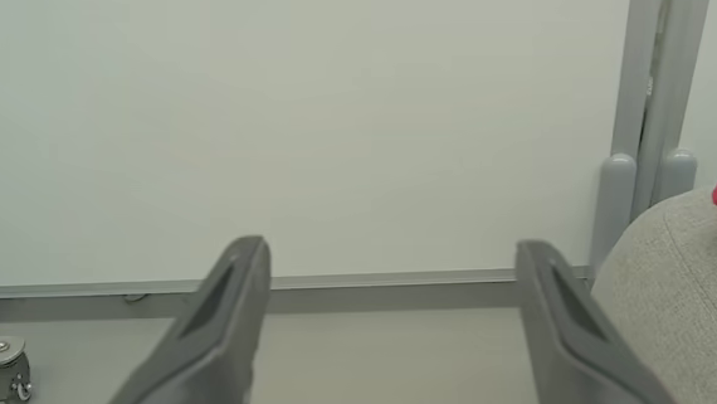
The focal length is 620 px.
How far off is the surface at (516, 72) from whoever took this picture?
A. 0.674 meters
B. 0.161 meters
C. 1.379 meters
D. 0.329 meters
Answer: A. 0.674 meters
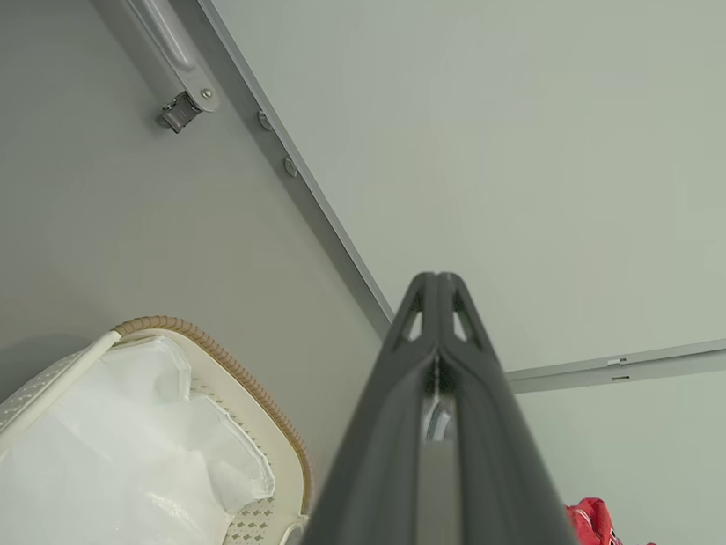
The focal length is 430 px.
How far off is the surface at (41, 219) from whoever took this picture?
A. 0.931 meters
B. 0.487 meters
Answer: B. 0.487 meters
